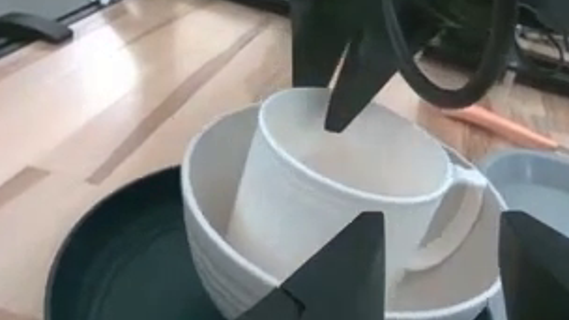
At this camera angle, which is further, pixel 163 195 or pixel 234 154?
pixel 163 195

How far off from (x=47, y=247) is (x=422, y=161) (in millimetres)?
194

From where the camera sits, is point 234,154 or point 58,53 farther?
point 58,53

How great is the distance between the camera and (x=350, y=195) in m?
0.222

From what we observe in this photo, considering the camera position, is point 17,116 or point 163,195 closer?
point 163,195

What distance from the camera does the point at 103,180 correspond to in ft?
1.267

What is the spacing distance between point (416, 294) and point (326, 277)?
20.7 centimetres

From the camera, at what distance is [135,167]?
402 millimetres

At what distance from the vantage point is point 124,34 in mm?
572

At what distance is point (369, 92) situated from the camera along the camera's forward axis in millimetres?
271

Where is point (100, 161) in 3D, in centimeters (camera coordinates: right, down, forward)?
(-11.2, 0.0, 40.2)

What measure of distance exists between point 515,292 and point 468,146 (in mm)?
431

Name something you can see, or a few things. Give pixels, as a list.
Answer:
- smooth white cup (343, 180)

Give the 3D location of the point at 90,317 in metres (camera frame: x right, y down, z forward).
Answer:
(-0.079, 0.065, 0.273)

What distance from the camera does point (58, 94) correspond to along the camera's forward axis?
464mm

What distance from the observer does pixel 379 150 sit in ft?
0.913

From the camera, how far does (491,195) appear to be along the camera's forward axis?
10.95 inches

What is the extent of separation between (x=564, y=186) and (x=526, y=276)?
416 mm
